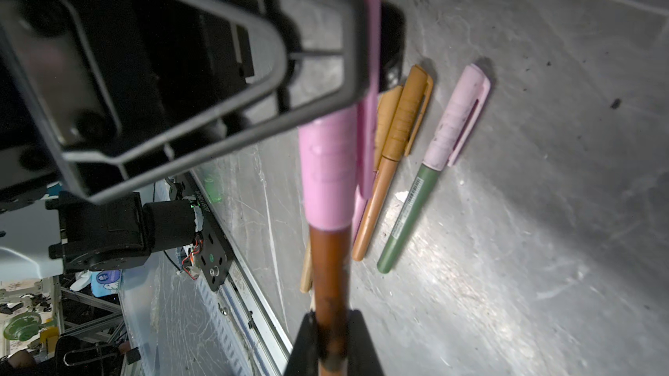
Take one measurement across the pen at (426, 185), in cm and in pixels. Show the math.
True size ≈ 13.3 cm
Endpoints: (386, 272), (481, 70)
Size in the image = √((481 - 386)² + (272 - 70)²) = 223 px
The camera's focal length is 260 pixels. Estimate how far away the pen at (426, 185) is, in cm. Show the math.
Distance = focal length × true size / size in the image = 260 × 13.3 / 223 = 15.5 cm
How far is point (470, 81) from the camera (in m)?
0.146
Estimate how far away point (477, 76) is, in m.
0.144
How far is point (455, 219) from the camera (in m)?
0.164
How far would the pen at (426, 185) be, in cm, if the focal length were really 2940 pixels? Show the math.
Distance = focal length × true size / size in the image = 2940 × 13.3 / 223 = 175.3 cm
